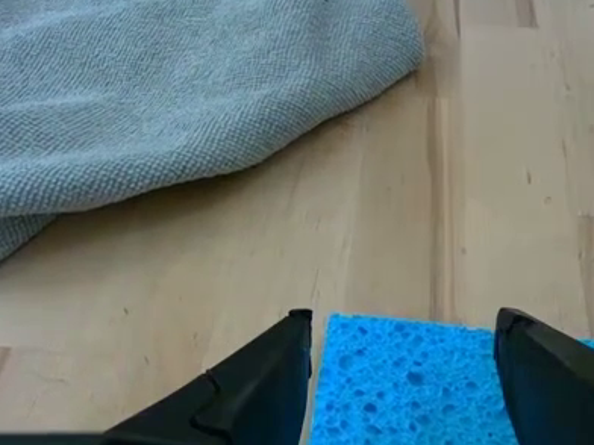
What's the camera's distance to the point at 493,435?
around 129mm
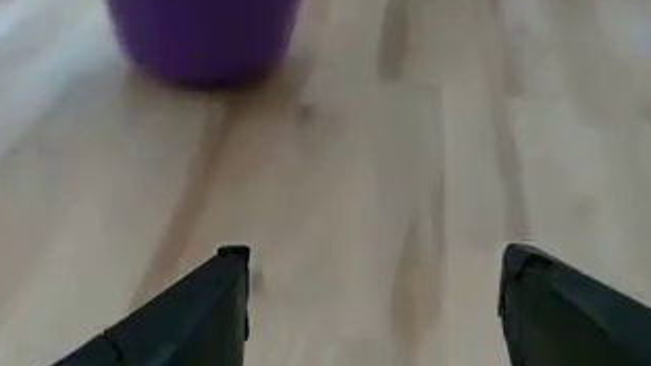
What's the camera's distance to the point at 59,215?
around 318mm
